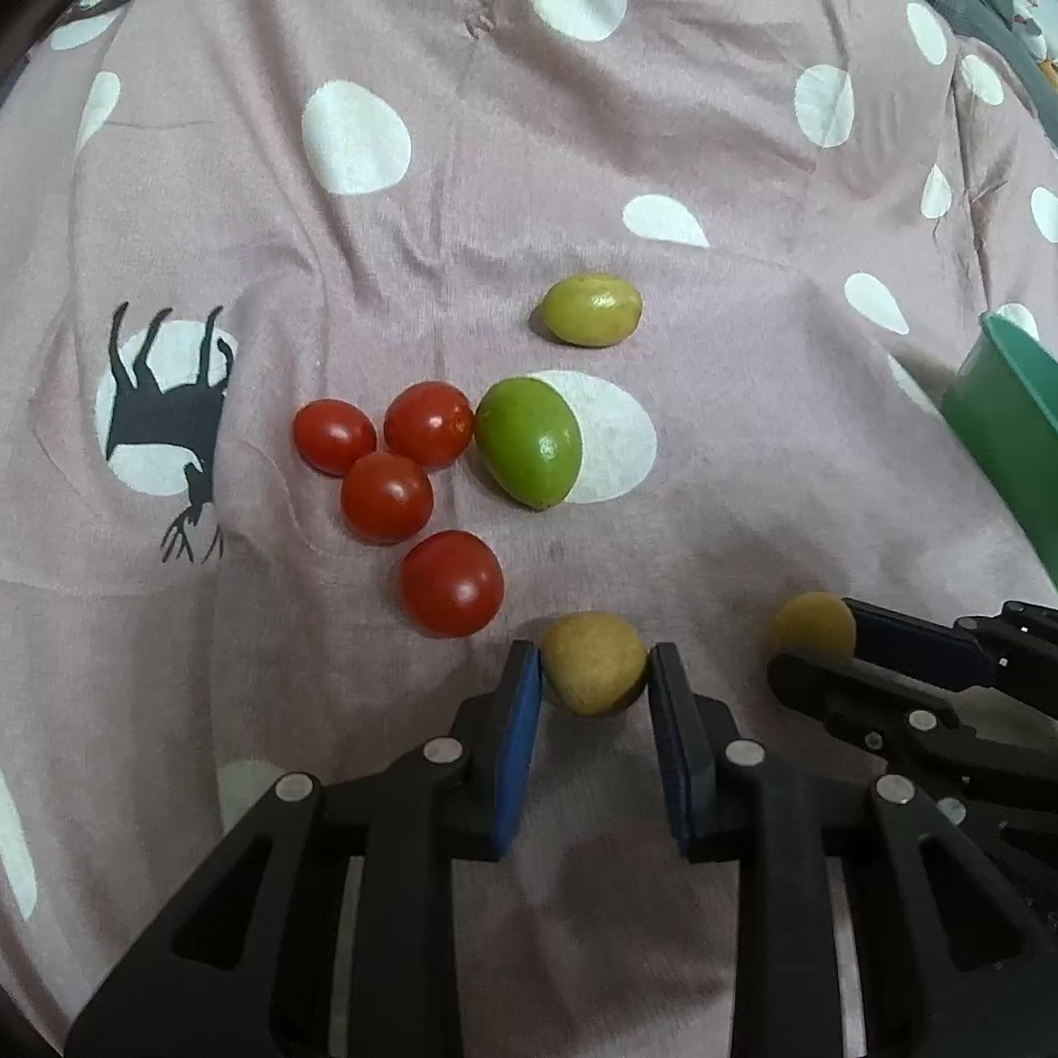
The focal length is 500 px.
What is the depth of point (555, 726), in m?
0.12
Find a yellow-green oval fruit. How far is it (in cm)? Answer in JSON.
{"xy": [590, 309], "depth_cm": 20.4}
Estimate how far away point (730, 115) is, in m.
0.23
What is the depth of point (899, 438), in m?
0.20
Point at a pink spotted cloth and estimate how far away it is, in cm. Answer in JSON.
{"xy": [680, 122], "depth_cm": 23.2}
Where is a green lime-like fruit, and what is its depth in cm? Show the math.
Location: (529, 441)
Edges: (485, 465), (576, 419)
Size in pixels = √((576 - 485)² + (465 - 419)²) = 102 px
Physical size ≈ 3.2 cm
Distance = focal length · physical size / size in pixels = 500 · 3.2 / 102 = 15.7 cm
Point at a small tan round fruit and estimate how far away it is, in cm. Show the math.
Location: (594, 663)
Edges: (594, 611), (594, 717)
Size in pixels = 717 - 611 = 106 px
Physical size ≈ 2.6 cm
Distance = focal length · physical size / size in pixels = 500 · 2.6 / 106 = 12.3 cm
